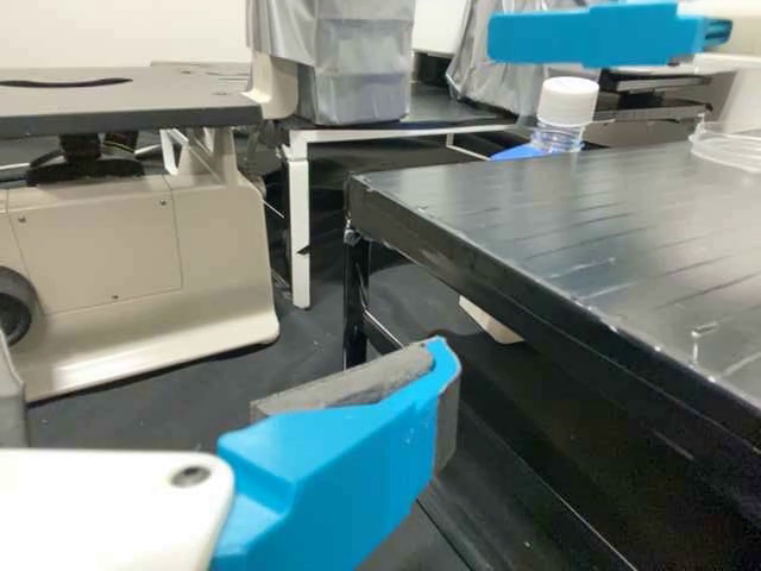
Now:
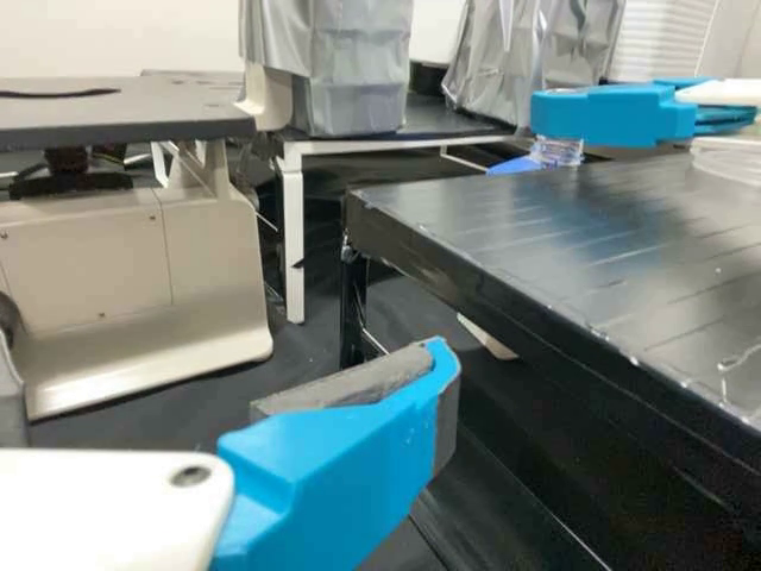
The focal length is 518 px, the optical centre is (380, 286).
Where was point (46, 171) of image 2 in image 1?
[61, 158]
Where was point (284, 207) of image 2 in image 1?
[290, 194]
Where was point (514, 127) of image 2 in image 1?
[516, 116]
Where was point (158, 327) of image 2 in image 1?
[169, 310]
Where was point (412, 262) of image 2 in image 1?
[412, 243]
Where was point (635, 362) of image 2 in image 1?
[614, 329]
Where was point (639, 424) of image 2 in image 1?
[620, 388]
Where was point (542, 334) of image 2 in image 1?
[532, 308]
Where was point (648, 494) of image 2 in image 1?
[642, 471]
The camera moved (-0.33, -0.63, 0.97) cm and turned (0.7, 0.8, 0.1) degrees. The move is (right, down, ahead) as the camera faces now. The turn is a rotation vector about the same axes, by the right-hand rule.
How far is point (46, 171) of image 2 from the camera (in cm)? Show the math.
Match in image 1: (61, 158)
Lens distortion: small
With the camera's turn undone = (61, 158) rotated by (-0.7, -0.8, -0.1) degrees = (52, 164)
Disparity in y = 164 - 171 = -7 px, too small to triangulate
Depth ~ 33.9 cm
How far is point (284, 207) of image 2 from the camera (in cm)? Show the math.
Match in image 1: (290, 194)
Lens distortion: small
With the camera's turn undone = (290, 194) rotated by (-0.7, -0.8, -0.1) degrees = (283, 200)
Disparity in y = 200 - 207 = -7 px, too small to triangulate
Depth ~ 39.6 cm
